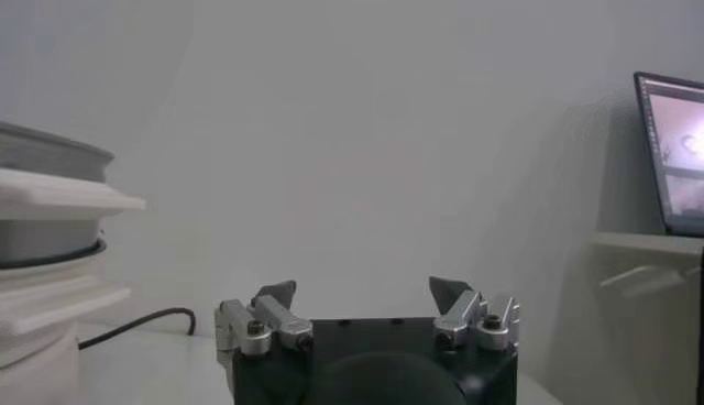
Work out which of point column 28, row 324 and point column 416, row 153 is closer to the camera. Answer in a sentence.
Measured from the camera, the closer of point column 28, row 324 and point column 416, row 153 is point column 28, row 324.
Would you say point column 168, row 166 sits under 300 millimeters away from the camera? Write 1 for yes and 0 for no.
0
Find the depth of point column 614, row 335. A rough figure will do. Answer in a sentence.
Judging by eye, point column 614, row 335 is 582 millimeters from the camera.
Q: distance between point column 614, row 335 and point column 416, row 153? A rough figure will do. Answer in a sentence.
The actual distance between point column 614, row 335 and point column 416, row 153 is close to 437 millimeters.
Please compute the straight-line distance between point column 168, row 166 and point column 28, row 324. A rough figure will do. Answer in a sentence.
The segment joining point column 168, row 166 and point column 28, row 324 has a length of 387 millimeters.
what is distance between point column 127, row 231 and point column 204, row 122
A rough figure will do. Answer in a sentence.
Taking depth into account, point column 127, row 231 and point column 204, row 122 are 189 millimeters apart.
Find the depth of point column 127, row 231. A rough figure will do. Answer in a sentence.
The range from the camera to point column 127, row 231 is 509 millimeters.
